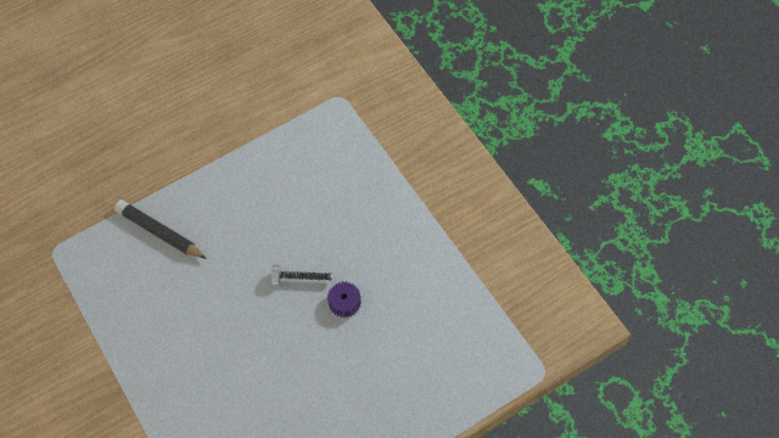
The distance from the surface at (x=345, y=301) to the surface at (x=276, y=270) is 7.0 cm.
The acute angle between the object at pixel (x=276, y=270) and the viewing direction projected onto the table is 85 degrees.
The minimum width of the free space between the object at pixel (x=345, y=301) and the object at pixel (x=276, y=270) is 0.7 cm.
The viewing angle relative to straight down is 27 degrees.
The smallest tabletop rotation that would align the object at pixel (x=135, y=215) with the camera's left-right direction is 33 degrees.
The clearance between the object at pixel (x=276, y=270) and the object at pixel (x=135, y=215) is 6.6 cm.
